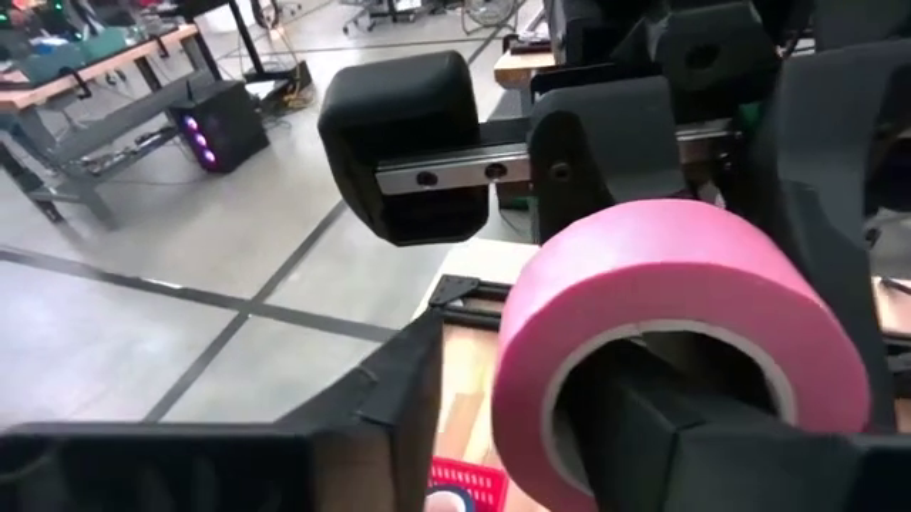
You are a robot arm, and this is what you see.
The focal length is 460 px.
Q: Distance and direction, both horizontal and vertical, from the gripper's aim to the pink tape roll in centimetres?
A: right: 2.1 / up: 3.1
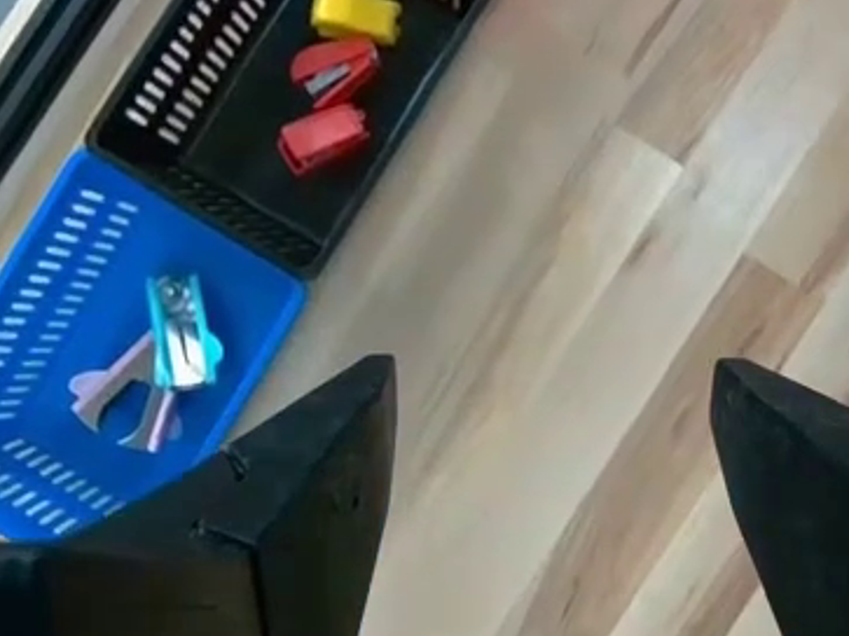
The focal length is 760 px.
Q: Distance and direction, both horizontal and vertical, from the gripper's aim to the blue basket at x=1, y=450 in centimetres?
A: left: 23.1 / down: 13.6
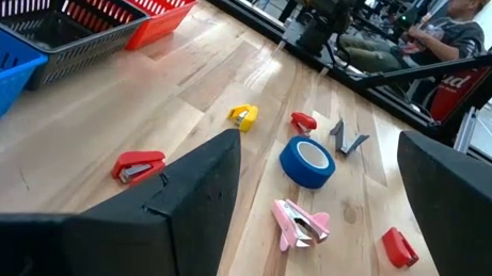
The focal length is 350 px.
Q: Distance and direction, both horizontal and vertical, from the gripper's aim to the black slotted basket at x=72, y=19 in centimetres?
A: left: 25.8 / up: 0.0
